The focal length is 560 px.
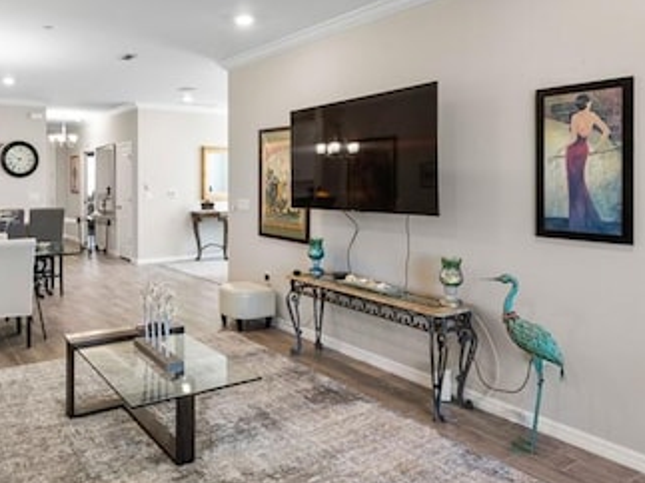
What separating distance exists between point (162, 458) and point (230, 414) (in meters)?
0.64

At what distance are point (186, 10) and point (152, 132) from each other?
5.29 metres

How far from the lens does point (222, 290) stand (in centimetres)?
532

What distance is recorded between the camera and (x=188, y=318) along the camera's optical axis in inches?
225

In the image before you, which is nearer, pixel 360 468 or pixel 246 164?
pixel 360 468

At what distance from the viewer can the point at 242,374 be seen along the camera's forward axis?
303cm

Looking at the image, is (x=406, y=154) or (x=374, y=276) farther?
(x=374, y=276)

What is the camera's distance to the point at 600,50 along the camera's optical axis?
312 cm

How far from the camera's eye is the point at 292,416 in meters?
3.49

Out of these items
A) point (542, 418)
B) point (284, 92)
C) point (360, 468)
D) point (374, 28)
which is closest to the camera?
point (360, 468)

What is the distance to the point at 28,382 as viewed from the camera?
3.72 m

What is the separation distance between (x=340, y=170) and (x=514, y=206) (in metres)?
1.17

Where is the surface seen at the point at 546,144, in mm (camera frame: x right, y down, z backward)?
(1180, -545, -3333)

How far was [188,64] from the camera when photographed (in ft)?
19.4

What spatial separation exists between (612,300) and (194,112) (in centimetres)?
767

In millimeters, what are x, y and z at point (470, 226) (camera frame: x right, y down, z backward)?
(882, -109, -3774)

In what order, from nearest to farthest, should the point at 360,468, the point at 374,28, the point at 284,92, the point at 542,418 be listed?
the point at 360,468
the point at 542,418
the point at 374,28
the point at 284,92

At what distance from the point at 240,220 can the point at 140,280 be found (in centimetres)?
271

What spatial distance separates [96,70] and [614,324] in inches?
212

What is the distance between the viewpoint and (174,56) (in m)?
5.48

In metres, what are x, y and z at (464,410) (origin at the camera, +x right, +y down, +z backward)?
(0.81, 1.01, -3.76)

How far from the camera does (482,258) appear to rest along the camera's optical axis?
373 centimetres
